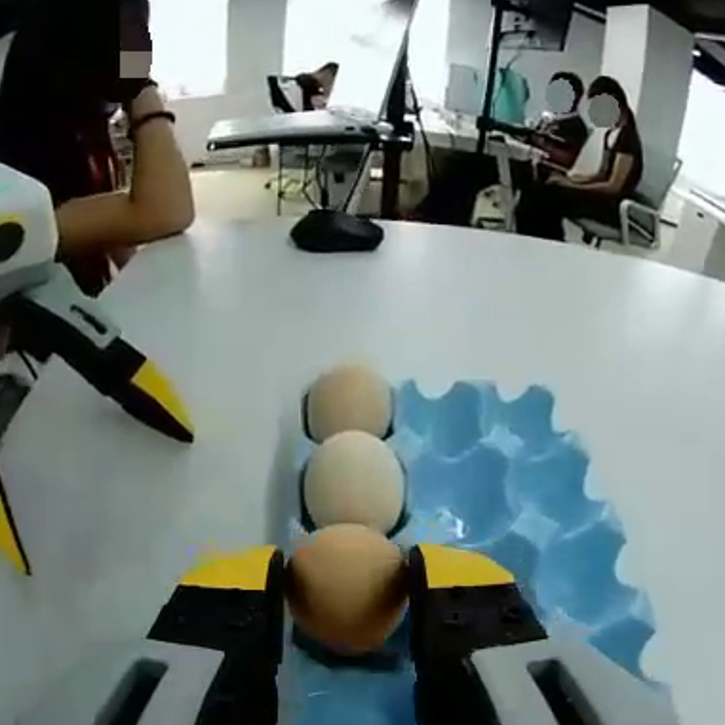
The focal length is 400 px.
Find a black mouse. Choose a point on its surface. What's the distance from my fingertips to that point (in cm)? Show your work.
Where the fingertips would meet: pixel (379, 522), depth ≈ 12.8 cm
Black mouse: pixel (324, 231), depth ≈ 41.7 cm
Forward = object depth - fingertip depth = 41.7 - 12.8 = 28.9 cm
Right of the fingertips ≈ -3.5 cm
Down from the fingertips ≈ -19.3 cm
Total distance = sqrt(forward^2 + right^2 + down^2) = sqrt(28.9^2 + (-3.5)^2 + (-19.3)^2) = 34.9 cm
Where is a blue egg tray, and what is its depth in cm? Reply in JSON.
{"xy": [497, 478], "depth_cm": 16.7}
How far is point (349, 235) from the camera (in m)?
0.418
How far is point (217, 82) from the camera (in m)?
3.387
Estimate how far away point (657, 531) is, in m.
0.170
